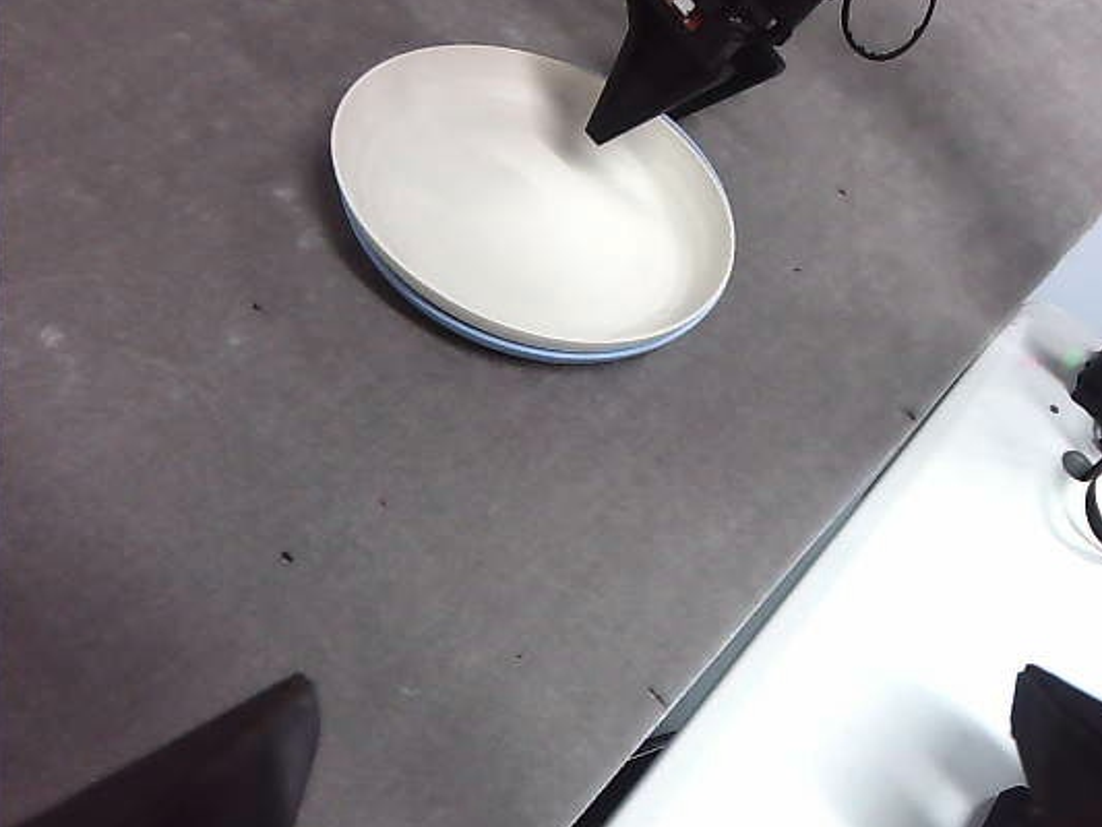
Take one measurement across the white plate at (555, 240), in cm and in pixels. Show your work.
Physical size ≈ 20.1 cm
Edges: (341, 103), (720, 293)
Size in the image = √((720 − 341)² + (293 − 103)²) = 424 px
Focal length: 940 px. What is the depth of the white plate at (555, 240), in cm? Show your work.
Depth = focal length × physical size ÷ size in the image = 940 × 20.1 ÷ 424 = 44.6 cm
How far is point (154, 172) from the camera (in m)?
0.437
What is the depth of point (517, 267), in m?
0.466
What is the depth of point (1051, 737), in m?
0.108
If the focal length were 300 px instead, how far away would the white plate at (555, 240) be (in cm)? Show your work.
Depth = focal length × physical size ÷ size in the image = 300 × 20.1 ÷ 424 = 14.2 cm
